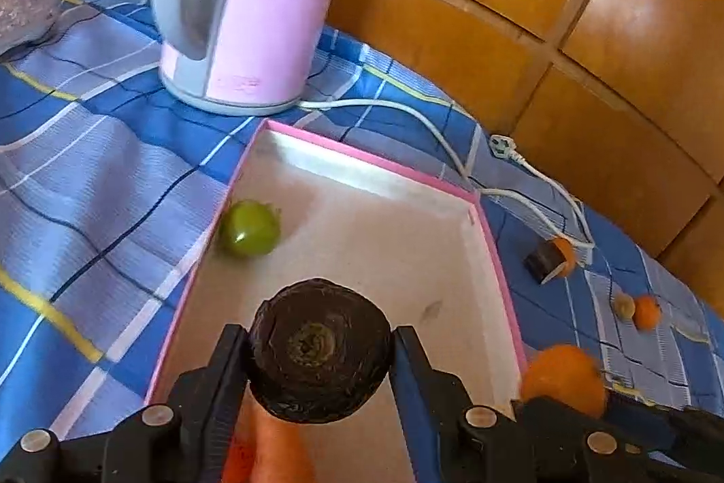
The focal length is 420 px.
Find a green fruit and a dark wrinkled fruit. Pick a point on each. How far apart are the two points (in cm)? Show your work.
Green fruit: pixel (250, 225), depth ≈ 22.2 cm
Dark wrinkled fruit: pixel (318, 357), depth ≈ 10.6 cm
Difference in the image plane ≈ 5.0 cm
Depth difference = 22.2 − 10.6 = 11.6 cm
Total distance = √(difference in the image plane² + depth difference²) = √(5.0² + 11.6²) = 12.6 cm
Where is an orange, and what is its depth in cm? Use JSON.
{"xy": [564, 373], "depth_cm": 13.1}
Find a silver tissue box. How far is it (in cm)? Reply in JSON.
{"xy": [15, 7], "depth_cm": 28.5}
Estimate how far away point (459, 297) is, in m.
0.28
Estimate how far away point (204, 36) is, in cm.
29.1
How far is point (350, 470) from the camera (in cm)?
16.7
